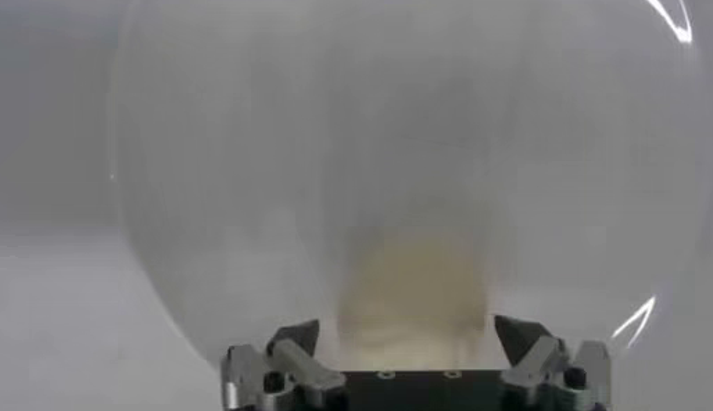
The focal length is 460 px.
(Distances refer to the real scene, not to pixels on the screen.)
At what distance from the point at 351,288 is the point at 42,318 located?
14.7 centimetres

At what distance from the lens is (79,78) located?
0.721 feet

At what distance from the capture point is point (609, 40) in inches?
9.66

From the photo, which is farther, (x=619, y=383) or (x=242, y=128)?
(x=619, y=383)

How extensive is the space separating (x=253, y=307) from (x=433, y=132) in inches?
5.14

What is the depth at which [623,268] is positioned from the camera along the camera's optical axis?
0.853ft

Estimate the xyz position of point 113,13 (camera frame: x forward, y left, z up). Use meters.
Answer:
(0.221, 0.112, 0.088)

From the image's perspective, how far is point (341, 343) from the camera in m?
0.241

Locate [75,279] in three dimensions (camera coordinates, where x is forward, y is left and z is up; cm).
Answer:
(22.4, 13.3, -3.6)

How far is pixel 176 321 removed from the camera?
22.7 centimetres

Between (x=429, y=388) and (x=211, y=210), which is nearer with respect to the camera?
(x=429, y=388)

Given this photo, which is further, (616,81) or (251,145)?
(616,81)

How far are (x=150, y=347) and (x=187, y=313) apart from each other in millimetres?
26

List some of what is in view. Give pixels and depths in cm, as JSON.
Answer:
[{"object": "baozi", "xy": [412, 300], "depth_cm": 24.5}]

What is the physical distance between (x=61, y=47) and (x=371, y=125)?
14.6 cm

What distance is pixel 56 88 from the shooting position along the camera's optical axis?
21.9cm

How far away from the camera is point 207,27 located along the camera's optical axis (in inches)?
8.47

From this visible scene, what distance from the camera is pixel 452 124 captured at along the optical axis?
0.803 feet
